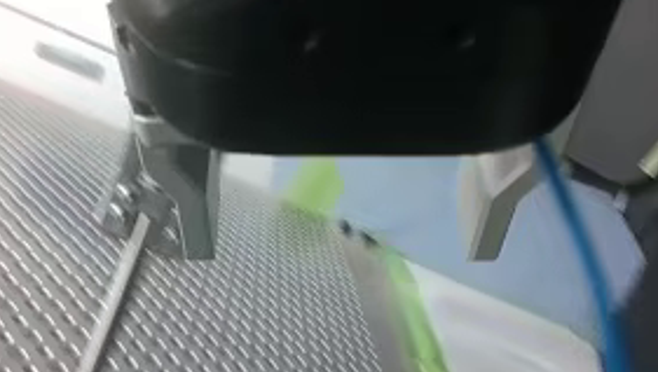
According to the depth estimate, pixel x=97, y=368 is 25 centimetres from the camera.
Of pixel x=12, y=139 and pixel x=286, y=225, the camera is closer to pixel x=12, y=139.
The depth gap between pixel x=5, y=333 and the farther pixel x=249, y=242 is 31 centimetres.
